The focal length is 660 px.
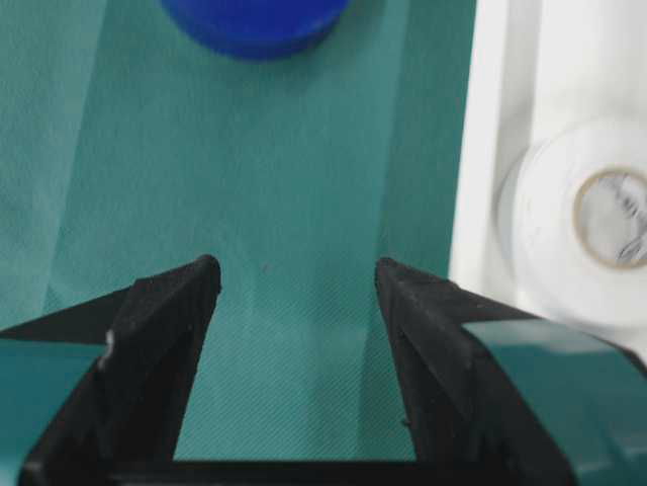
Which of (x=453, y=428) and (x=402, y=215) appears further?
(x=402, y=215)

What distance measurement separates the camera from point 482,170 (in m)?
0.20

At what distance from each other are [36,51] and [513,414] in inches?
8.06

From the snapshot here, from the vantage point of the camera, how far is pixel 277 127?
9.22 inches

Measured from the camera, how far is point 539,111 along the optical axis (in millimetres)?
252

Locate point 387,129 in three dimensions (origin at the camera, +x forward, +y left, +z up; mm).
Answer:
(241, -25, 45)

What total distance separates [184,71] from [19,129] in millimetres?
58

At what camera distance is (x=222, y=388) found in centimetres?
22.2

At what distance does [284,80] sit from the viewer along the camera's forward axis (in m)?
0.24

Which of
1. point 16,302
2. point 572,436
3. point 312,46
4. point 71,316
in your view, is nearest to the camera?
point 572,436

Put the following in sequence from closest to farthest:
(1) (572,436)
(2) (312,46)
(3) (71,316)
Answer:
(1) (572,436), (3) (71,316), (2) (312,46)

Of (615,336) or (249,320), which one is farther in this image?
(615,336)

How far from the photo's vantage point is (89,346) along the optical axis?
0.300 ft

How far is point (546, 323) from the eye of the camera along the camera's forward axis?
0.336 feet

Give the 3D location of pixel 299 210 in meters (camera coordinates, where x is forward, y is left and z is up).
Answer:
(0.233, 0.007, 0.015)

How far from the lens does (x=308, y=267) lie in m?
0.23

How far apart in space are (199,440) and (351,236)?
0.09 m

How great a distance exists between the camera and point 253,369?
225mm

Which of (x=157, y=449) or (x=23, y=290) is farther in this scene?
(x=23, y=290)

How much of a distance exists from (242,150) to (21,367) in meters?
0.16

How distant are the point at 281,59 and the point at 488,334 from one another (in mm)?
166

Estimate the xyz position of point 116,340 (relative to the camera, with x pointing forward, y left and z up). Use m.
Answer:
(0.094, 0.029, -0.013)

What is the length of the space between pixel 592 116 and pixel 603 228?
0.04m
